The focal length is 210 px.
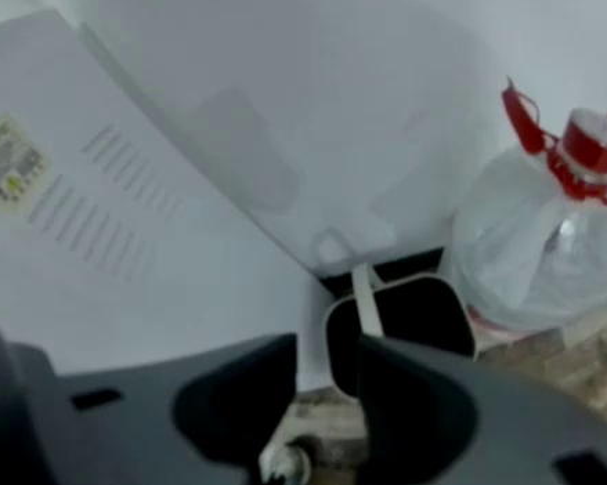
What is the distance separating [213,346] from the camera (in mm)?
258

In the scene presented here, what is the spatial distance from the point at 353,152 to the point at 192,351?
1.085ft

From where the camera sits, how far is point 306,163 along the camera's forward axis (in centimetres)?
28.3

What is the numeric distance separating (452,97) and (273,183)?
274 mm

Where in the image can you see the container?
[415, 314]

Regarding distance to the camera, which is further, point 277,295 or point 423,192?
point 277,295

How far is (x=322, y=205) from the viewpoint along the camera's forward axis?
0.35 metres

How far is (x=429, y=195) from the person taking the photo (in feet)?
1.04

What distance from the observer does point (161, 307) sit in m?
0.21

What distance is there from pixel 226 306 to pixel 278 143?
0.24 meters

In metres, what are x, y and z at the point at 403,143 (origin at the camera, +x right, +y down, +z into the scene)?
(0.131, -0.133, 0.242)

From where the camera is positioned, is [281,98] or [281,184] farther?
[281,184]

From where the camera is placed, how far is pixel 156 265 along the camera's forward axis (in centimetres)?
22.3

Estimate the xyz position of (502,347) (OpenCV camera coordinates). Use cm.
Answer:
(47.2, 26.2, 34.4)

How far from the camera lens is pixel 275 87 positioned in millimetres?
196

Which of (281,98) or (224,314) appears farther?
(224,314)

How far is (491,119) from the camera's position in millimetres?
189

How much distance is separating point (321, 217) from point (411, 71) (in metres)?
0.27
